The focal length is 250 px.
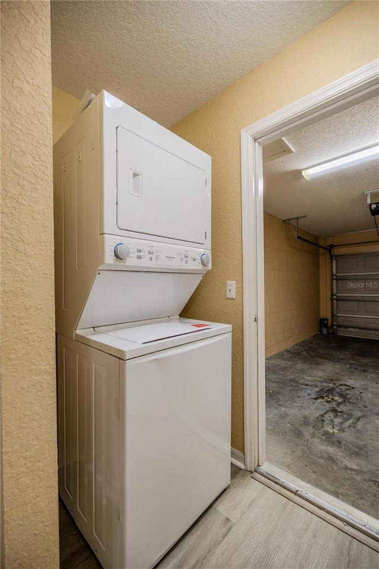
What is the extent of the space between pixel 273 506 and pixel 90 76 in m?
2.77

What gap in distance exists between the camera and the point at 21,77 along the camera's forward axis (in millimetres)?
714

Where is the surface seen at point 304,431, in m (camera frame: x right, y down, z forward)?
(0.96, 1.22, 2.05)

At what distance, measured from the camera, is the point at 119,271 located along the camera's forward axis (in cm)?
108

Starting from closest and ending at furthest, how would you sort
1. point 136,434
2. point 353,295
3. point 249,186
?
point 136,434
point 249,186
point 353,295

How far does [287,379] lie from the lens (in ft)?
10.6

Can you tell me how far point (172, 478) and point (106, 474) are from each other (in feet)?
0.95

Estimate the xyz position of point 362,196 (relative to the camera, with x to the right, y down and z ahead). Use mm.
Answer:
(2518, -1278, 3568)

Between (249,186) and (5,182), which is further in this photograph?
(249,186)

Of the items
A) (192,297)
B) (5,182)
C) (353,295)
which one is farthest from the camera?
(353,295)

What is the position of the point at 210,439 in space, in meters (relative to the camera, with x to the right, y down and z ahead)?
(0.11, 0.80, 1.27)

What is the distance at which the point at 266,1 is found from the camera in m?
1.18

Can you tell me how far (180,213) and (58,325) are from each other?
88cm

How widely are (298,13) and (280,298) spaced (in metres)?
3.88

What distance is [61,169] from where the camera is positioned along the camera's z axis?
126 centimetres

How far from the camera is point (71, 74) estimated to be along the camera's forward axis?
157 centimetres

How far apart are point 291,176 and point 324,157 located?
0.46 m

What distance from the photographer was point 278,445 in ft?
6.05

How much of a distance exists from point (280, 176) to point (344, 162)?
2.17ft

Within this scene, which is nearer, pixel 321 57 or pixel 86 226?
pixel 86 226

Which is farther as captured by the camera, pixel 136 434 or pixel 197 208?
pixel 197 208

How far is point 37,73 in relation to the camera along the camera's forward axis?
74cm

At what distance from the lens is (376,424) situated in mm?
2141
